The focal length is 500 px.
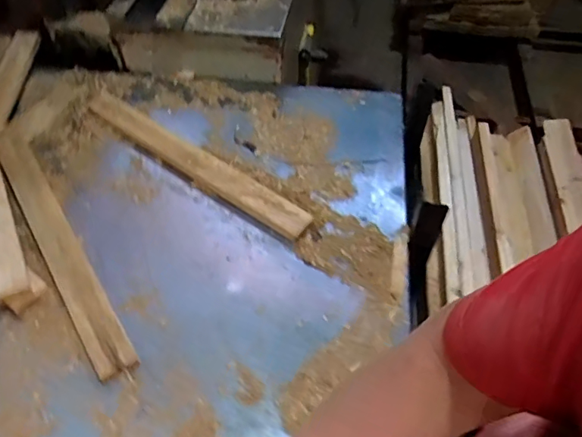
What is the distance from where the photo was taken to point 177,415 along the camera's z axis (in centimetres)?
60.0

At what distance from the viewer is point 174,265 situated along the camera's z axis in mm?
742

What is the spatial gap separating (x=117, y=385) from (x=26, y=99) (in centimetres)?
69.6

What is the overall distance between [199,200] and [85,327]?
27.7 cm

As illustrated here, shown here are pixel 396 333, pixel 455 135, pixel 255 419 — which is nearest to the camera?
pixel 255 419

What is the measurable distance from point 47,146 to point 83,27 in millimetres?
338

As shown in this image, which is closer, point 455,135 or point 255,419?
point 255,419

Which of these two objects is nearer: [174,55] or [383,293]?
[383,293]

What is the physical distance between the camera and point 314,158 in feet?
3.008

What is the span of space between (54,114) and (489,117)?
6.093ft

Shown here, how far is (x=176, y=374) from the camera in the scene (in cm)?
63.3

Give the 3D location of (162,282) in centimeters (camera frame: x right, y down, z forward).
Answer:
(-18.5, 9.2, 72.3)

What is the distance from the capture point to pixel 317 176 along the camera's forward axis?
0.888m

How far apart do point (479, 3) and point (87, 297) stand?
2.389 metres

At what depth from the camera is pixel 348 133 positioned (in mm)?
963

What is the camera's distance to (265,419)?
1.961 feet

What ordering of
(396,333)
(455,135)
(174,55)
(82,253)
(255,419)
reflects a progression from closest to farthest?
(255,419)
(396,333)
(82,253)
(455,135)
(174,55)

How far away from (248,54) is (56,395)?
2.370 ft

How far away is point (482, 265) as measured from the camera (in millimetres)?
750

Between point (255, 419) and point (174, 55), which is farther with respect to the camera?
point (174, 55)

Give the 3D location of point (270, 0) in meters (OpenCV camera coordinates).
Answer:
(-0.044, -0.478, 1.097)

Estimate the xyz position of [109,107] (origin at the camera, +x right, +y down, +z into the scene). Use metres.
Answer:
(-0.359, -0.219, 0.989)

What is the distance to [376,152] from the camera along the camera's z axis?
0.932 metres
